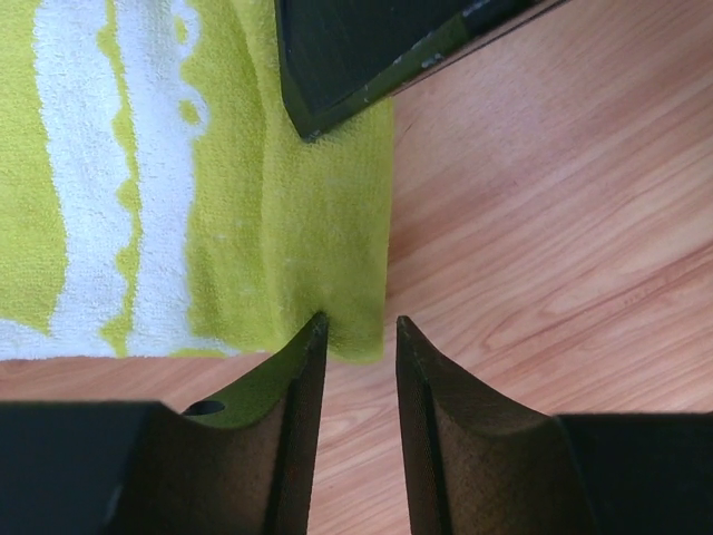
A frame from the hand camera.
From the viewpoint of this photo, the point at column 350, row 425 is 18.0 cm away.
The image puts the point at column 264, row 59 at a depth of 12.2 cm.
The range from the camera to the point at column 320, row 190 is 13.3 cm.
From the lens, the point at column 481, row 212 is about 14.6 cm away.
